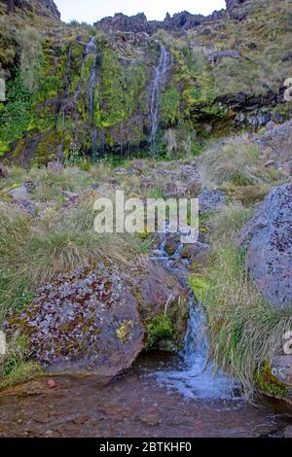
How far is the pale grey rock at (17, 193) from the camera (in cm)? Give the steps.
Opposite edges: (8, 193), (28, 193)
Physical size ≈ 30.1 cm
Size in the image = 28 - 8 = 20 px
Focal length ≈ 410 px
Distance = focal length × physical size / size in the image = 410 × 30.1 / 20 = 617.0 cm
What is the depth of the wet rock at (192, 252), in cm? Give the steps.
Opposite edges: (180, 252), (207, 252)
Physical size ≈ 30.8 cm
Size in the image = 207 - 180 = 27 px
Distance = focal length × physical size / size in the image = 410 × 30.8 / 27 = 467.7 cm
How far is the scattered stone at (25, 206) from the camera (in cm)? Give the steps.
Opposite edges: (14, 199), (36, 214)
Physical size ≈ 34.6 cm
Size in the image = √((36 - 14)² + (214 - 199)²) = 27 px
Distance = focal length × physical size / size in the image = 410 × 34.6 / 27 = 525.4 cm
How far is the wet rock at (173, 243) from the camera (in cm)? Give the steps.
Opposite edges: (171, 233), (171, 255)
Physical size ≈ 25.9 cm
Size in the image = 255 - 233 = 22 px
Distance = focal length × physical size / size in the image = 410 × 25.9 / 22 = 482.7 cm
